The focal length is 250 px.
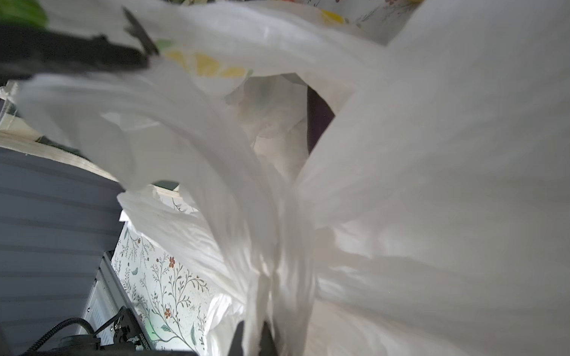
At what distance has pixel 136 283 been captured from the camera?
1.542ft

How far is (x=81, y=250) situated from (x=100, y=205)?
114 mm

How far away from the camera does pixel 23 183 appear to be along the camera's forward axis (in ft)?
1.493

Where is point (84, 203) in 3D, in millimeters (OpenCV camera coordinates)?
(-477, 56, 545)

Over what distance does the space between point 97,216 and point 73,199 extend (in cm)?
6.8

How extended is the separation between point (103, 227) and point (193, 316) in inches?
16.09

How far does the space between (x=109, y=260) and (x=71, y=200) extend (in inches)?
6.31

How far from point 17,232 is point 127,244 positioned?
0.220 m

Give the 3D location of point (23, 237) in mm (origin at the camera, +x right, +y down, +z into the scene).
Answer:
(-560, 120, 472)

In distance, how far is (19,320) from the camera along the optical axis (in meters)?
0.495

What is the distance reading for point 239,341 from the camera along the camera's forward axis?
7.7 cm

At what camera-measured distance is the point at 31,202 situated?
1.543ft

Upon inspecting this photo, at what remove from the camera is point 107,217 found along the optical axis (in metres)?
0.589

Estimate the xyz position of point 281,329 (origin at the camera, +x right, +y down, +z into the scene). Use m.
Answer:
(-0.002, 0.046, 0.080)

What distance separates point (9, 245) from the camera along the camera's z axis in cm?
45.6

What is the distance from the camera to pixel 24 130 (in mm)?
188

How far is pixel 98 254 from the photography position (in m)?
0.593
